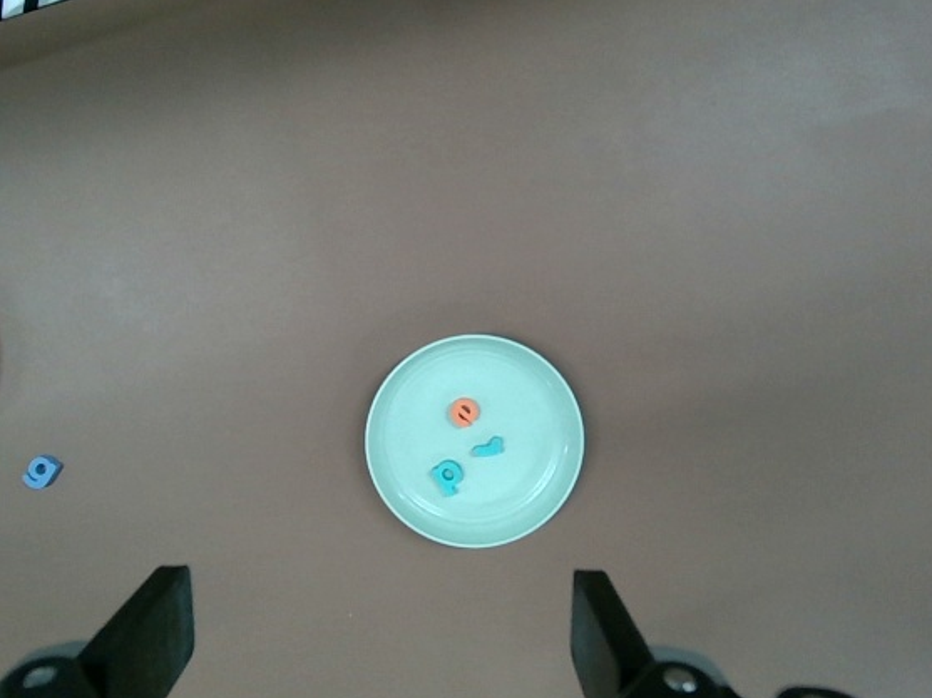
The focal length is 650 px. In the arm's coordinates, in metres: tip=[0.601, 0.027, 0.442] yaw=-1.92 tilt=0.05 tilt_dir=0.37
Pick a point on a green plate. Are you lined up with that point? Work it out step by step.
Green plate: pixel (519, 397)
Going straight down, the gripper lands at: (431, 377)
Offset right in the picture ≈ 0.082 m
Offset up in the picture ≈ -0.020 m
Picture right, in the arm's axes = (cos(yaw), sin(yaw)) = (cos(-1.92), sin(-1.92)) = (-0.342, -0.940)
Picture up, in the arm's axes = (-sin(yaw), cos(yaw)) = (0.940, -0.342)
Move = offset right · picture right + offset up · picture up = 0.082 · (-0.342, -0.940) + (-0.020) · (0.940, -0.342) = (-0.047, -0.070) m
New position = tip + move = (0.601, 0.027) + (-0.047, -0.070) = (0.554, -0.043) m
Length of the move = √((-0.047)² + (-0.070)²) = 0.084 m
Lined up (within 0.02 m)? 0.084 ≥ 0.02, so no
